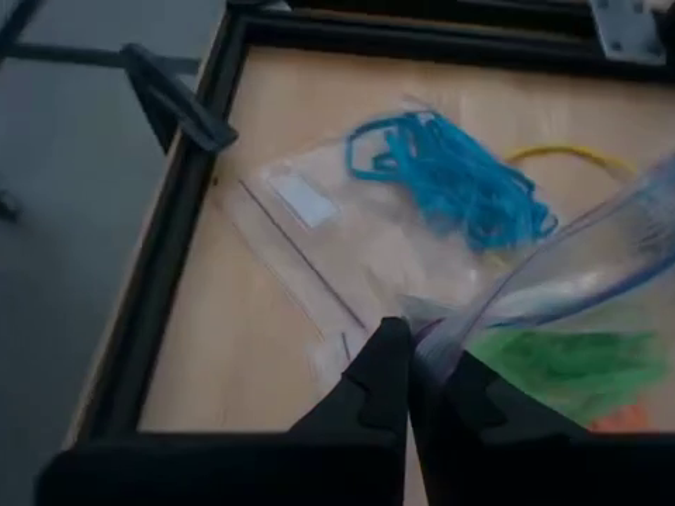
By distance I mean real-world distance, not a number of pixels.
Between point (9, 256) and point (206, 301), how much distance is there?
1.080m

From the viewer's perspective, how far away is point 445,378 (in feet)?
0.239

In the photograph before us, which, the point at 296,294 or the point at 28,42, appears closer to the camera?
the point at 296,294

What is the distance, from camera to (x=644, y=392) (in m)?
0.234

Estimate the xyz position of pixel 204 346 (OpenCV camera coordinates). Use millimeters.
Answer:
(-71, 51, 251)

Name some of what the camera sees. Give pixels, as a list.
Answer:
- blue rubber bands (454, 172)

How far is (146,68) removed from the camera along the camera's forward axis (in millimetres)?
313

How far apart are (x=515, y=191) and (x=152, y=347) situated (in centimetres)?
22.4

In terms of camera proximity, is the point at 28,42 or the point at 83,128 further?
the point at 28,42

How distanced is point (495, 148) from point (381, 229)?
0.373ft

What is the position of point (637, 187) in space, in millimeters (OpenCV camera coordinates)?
(207, -45, 298)

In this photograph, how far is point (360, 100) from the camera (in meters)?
0.339

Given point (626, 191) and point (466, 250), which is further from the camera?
point (626, 191)

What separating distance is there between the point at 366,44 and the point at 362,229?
17.3cm

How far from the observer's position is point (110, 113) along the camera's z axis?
1310 mm

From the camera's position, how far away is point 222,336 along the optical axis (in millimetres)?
253

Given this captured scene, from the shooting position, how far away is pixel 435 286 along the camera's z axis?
25.2 cm

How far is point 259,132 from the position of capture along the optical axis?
322mm
